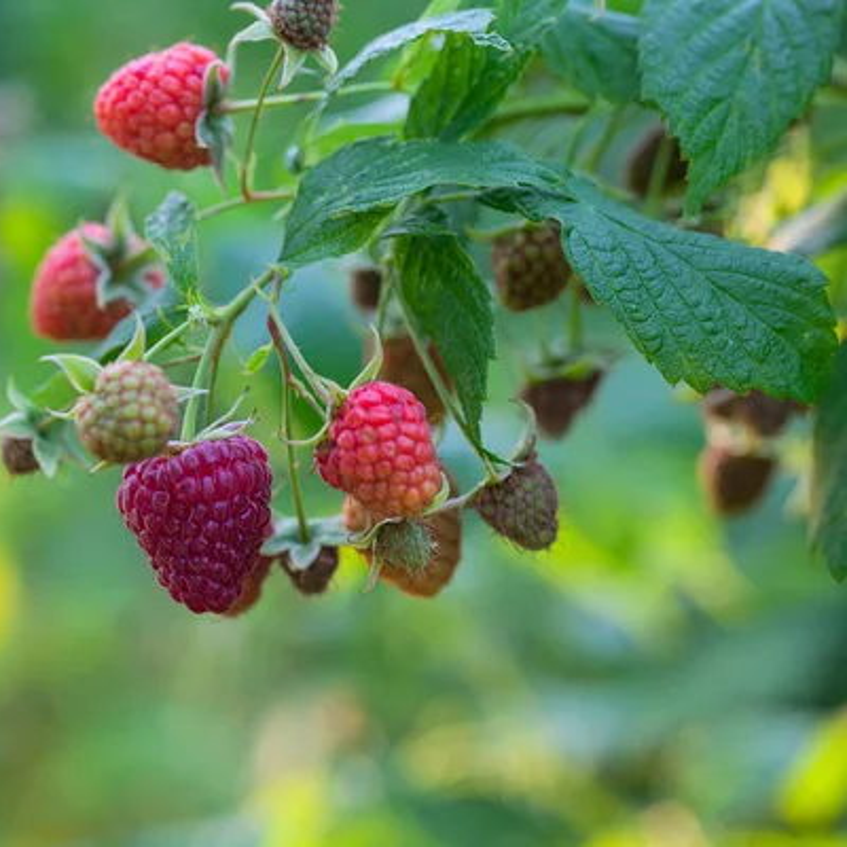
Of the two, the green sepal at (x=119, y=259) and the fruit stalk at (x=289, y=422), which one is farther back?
green sepal

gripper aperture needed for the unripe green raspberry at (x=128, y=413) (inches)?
0.5

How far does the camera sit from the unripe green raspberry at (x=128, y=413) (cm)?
29.0

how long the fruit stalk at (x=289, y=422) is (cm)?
3.5

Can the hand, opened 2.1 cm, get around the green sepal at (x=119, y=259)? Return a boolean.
true

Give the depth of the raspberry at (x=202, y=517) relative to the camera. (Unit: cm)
31.5

